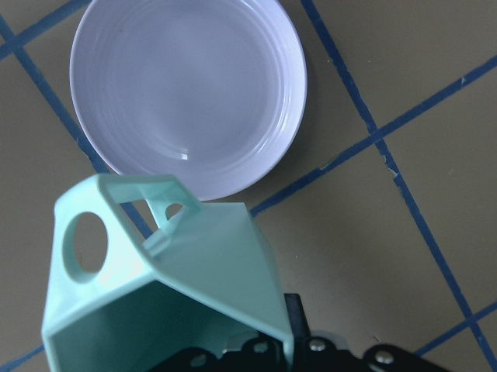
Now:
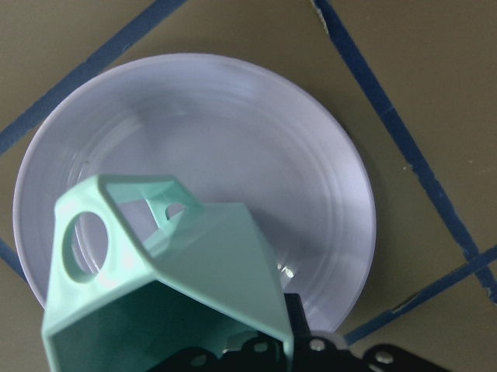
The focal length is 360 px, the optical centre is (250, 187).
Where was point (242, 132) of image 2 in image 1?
[226, 23]
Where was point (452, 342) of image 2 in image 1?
[361, 197]
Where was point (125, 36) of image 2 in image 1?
out of view
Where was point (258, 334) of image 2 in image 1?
on the gripper
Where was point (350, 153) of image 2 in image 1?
[292, 36]
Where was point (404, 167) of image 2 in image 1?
[328, 61]
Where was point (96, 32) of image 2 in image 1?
out of view
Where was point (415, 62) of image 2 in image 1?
out of view
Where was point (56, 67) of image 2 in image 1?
out of view
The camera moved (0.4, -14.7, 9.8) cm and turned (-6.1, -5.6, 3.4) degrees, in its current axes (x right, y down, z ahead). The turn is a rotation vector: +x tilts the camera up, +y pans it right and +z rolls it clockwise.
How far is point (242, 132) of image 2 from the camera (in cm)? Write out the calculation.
Match in image 1: (226, 23)
Lens distortion: small
Corrected for the turn = (226, 23) rotated by (6.1, 5.6, -3.4) degrees = (249, -24)
Parallax in y = -24 - 132 = -156 px
Pixels from centre = -24 - 187 = -211 px
Depth = (focal length * move down - pixels from centre * move ahead) / parallax = (360 * (-14.7) - (-211) * 9.8) / (-156) = (-5292 - (-2067.8)) / (-156) = -3224.2 / (-156) = 20.7 cm
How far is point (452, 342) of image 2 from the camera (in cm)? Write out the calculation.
Match in image 1: (361, 197)
Lens distortion: small
Corrected for the turn = (361, 197) rotated by (6.1, 5.6, -3.4) degrees = (401, 150)
Parallax in y = 150 - 342 = -192 px
Pixels from centre = 150 - 187 = -37 px
Depth = (focal length * move down - pixels from centre * move ahead) / parallax = (360 * (-14.7) - (-37) * 9.8) / (-192) = (-5292 - (-362.6)) / (-192) = -4929.4 / (-192) = 25.7 cm
